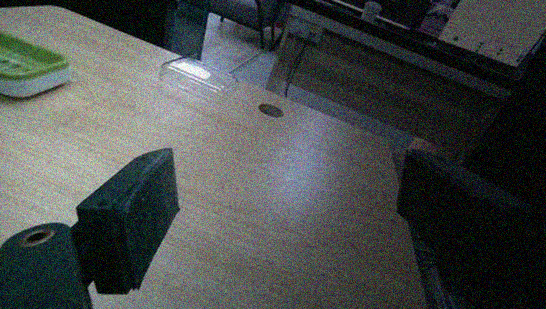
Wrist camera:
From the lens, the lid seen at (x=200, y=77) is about 504 mm away.
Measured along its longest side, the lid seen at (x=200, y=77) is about 132 mm.
